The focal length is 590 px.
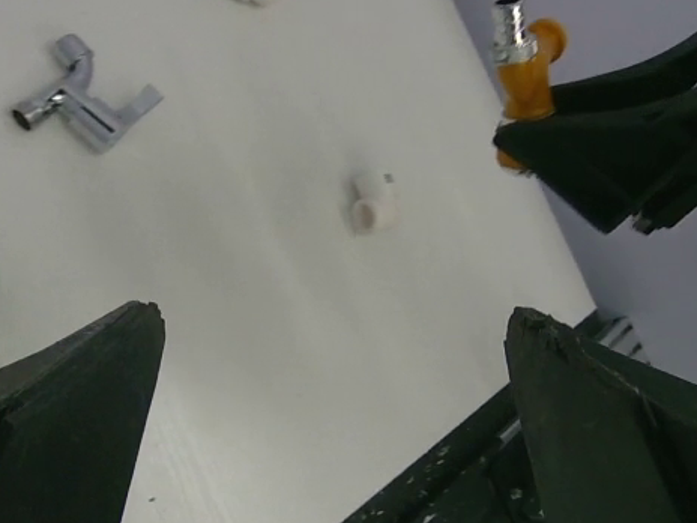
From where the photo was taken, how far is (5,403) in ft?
0.27

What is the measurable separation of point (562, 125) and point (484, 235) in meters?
0.40

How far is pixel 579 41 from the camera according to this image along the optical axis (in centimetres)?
78.4

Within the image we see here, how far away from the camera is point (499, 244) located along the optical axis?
2.320ft

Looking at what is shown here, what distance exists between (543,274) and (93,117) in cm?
55.7

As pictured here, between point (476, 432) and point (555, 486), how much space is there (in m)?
0.49

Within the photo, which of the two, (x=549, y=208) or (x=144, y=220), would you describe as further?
(x=549, y=208)

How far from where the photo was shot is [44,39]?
41.9cm

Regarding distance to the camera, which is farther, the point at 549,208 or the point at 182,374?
the point at 549,208

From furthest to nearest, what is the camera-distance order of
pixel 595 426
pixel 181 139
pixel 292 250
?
pixel 292 250, pixel 181 139, pixel 595 426

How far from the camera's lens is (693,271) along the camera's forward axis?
2.537 ft

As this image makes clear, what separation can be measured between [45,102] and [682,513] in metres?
0.42

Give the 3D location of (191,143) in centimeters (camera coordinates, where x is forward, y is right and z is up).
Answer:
(47.3, -12.7, 9.5)

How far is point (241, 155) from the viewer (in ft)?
1.65

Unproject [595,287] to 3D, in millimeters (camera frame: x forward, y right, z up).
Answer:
(870, 364, -38)

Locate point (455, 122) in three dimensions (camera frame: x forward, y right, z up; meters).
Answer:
(0.729, 0.134, 0.173)

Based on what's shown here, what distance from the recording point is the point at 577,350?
10.8 centimetres

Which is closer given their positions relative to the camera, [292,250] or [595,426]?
[595,426]

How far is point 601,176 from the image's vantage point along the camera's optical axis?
0.980 ft

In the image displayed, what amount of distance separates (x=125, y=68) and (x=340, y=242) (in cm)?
23.1

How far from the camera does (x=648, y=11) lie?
720mm

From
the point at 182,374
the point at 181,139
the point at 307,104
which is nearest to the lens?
the point at 182,374

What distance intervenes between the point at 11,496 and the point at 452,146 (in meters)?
0.67
